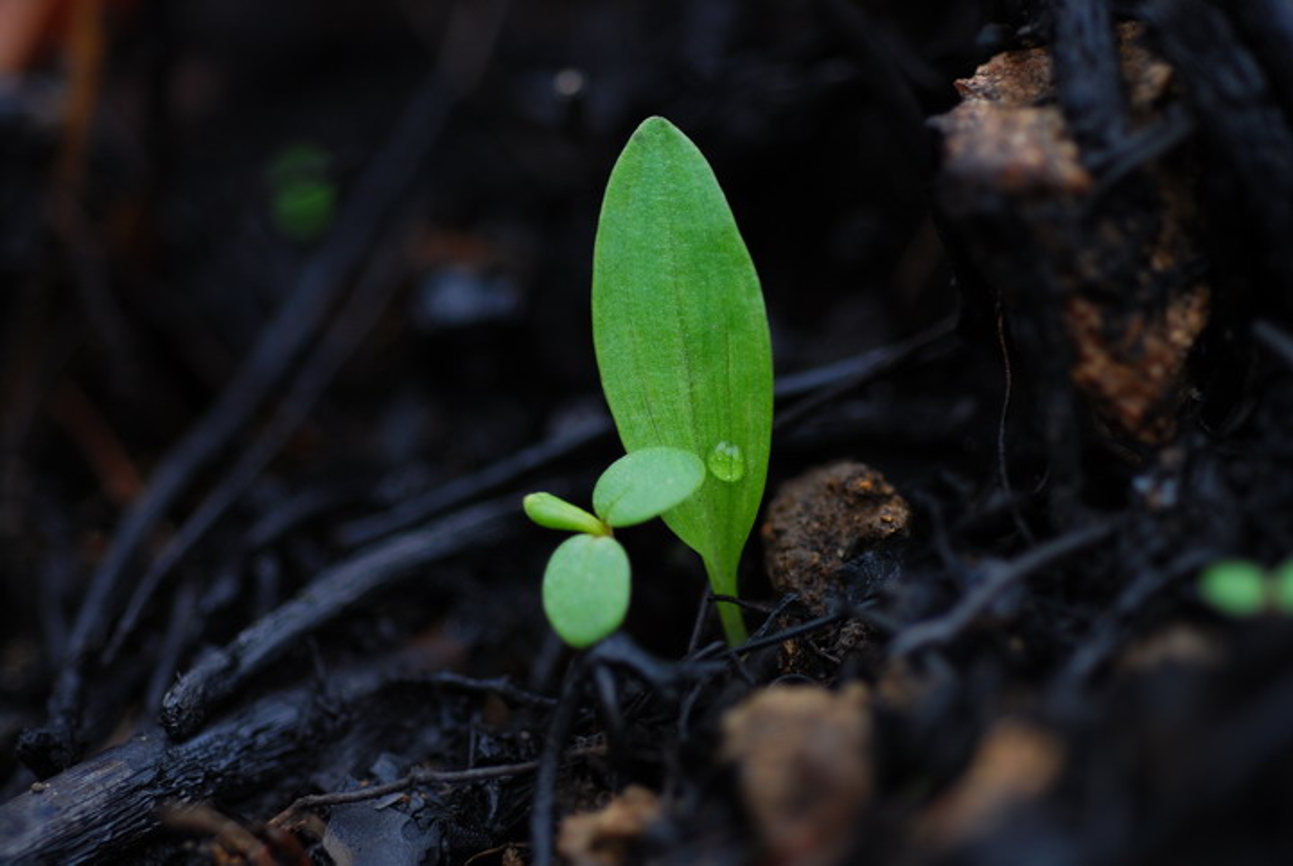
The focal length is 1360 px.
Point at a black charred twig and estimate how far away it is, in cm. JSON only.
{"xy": [273, 432], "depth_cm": 15.2}
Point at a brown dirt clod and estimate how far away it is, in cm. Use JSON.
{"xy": [828, 527], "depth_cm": 11.2}
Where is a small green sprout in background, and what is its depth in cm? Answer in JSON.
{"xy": [686, 340], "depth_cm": 11.1}
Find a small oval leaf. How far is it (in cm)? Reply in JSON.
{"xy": [586, 588], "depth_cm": 9.3}
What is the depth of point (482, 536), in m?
0.13
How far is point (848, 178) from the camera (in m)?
0.16
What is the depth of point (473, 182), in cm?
18.8
